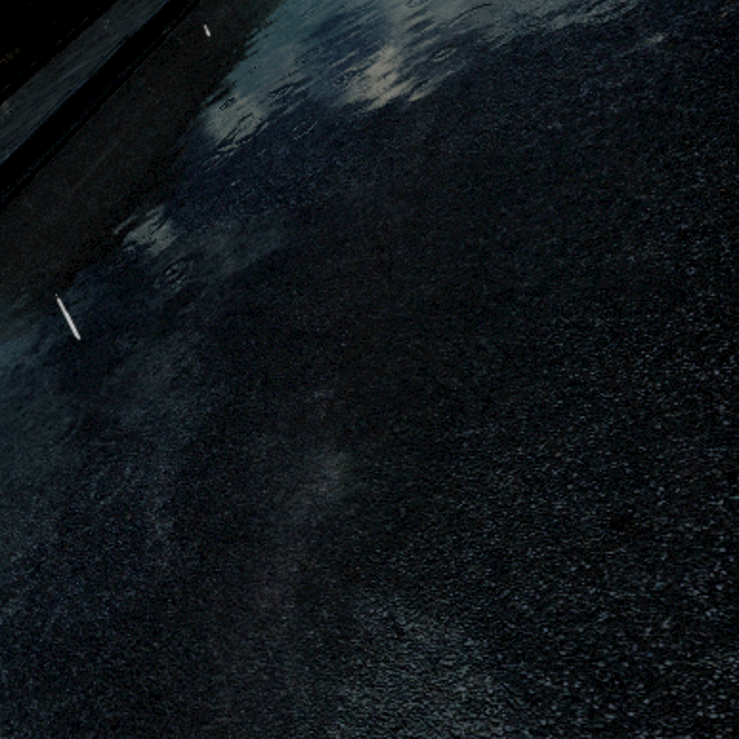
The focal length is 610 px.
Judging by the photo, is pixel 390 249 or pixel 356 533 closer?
pixel 356 533

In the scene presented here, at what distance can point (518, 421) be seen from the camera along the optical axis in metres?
1.69

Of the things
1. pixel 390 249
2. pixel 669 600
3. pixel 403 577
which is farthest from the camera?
pixel 390 249

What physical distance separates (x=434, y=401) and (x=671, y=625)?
812 millimetres

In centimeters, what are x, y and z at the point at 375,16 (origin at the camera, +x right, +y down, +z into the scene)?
(3, -272, 467)

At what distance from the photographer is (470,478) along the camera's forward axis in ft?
5.35

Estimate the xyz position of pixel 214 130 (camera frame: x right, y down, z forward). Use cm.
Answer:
(-123, -188, 464)

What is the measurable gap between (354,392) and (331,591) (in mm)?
666

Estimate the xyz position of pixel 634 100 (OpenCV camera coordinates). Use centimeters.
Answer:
(98, -102, 242)

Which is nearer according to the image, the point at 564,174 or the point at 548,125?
the point at 564,174

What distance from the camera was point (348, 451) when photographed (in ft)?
6.11

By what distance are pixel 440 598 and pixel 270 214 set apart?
7.58 feet

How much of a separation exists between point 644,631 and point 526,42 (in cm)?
289

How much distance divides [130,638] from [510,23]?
11.4 feet

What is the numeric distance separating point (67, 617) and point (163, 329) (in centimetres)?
141

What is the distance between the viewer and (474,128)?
9.27ft

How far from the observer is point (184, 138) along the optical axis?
193 inches

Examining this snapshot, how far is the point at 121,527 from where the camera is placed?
207 centimetres

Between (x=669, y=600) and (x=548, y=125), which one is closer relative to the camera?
(x=669, y=600)

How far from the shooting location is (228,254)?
3.10m

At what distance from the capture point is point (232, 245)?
316 cm

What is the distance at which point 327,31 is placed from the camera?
5.01m

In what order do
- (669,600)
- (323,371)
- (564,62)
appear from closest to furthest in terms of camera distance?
(669,600) → (323,371) → (564,62)
